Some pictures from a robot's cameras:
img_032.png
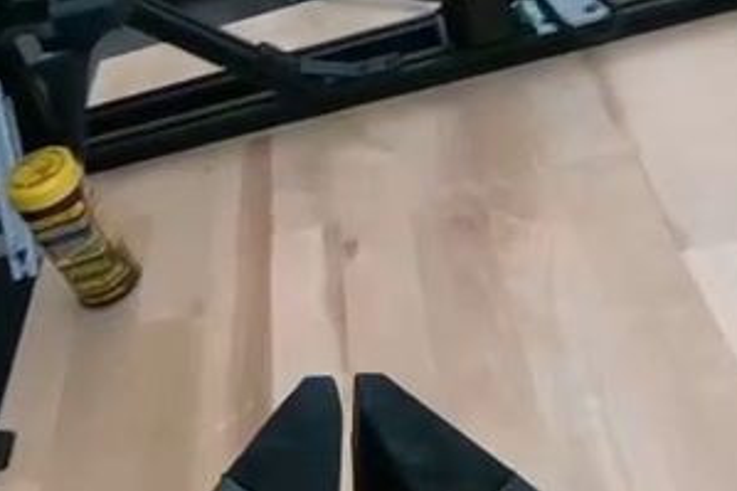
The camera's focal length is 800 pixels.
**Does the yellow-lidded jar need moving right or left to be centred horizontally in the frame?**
Right.

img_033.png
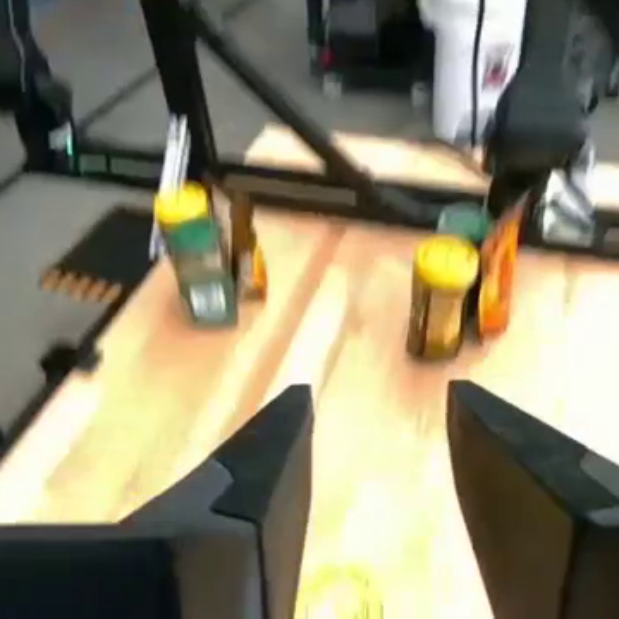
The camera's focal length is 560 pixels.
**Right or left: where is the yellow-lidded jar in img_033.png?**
Right.

